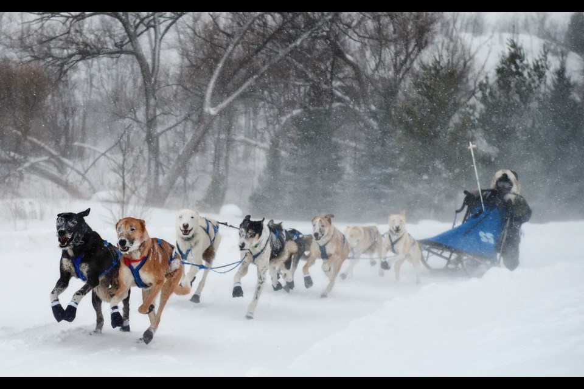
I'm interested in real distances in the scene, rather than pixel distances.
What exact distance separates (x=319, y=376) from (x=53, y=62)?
21.7 meters

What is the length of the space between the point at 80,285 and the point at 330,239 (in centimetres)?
411

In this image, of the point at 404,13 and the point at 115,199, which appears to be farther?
the point at 404,13

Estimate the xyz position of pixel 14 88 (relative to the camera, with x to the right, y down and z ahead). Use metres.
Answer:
(-10.28, -3.93, 22.09)

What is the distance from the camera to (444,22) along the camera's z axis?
84.9ft

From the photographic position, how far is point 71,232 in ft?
15.8

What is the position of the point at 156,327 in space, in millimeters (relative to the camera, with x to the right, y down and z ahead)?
(-1207, 1185, 5297)

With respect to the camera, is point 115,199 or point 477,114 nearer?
point 115,199

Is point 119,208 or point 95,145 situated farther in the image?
point 95,145

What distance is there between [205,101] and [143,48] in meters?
11.1

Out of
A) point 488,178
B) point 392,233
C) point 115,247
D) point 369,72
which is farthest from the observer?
point 369,72

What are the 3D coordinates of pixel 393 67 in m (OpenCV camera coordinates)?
(4.29, -5.40, 25.28)

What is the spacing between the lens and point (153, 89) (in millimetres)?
24797

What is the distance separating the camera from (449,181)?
2136 cm

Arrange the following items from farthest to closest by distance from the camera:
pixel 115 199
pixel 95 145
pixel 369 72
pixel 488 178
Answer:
pixel 95 145
pixel 369 72
pixel 488 178
pixel 115 199

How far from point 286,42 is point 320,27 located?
1.50 m

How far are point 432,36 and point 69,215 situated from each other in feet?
74.7

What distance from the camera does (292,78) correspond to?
84.1ft

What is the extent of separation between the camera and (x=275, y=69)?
25.5 m

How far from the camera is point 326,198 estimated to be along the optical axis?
23047mm

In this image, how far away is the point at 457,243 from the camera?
10.2m

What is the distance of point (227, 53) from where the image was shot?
2350cm

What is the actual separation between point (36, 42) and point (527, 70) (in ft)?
61.7
